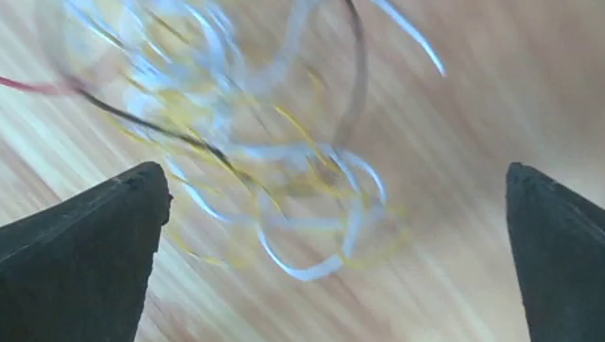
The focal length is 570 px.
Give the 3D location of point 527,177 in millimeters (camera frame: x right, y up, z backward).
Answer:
(53, -2, -129)

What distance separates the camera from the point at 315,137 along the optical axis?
0.773 ft

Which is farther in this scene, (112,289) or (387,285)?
(387,285)

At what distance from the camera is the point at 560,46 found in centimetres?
18.7

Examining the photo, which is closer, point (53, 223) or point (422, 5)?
point (53, 223)

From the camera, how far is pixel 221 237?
10.86 inches

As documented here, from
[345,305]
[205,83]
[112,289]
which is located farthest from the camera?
[345,305]

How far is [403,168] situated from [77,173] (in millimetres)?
162

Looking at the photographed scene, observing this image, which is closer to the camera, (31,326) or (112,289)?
(31,326)

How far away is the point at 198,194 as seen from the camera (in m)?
0.269

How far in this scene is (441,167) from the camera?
0.730 feet

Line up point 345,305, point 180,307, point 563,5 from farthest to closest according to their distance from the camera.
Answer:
point 180,307 > point 345,305 > point 563,5

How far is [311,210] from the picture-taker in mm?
252

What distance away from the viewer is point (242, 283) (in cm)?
28.4

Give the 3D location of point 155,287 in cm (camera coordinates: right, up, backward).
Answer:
(-7.4, -5.9, -30.5)

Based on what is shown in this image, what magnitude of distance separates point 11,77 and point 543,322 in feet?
0.838

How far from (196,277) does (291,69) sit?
4.91 inches

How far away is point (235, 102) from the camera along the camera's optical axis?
0.240 m

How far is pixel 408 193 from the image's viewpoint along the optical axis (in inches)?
9.16

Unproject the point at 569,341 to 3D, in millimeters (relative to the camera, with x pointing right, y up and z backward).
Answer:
(50, -32, -104)

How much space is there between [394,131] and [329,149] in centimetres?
2.9

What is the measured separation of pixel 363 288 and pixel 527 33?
0.441 feet
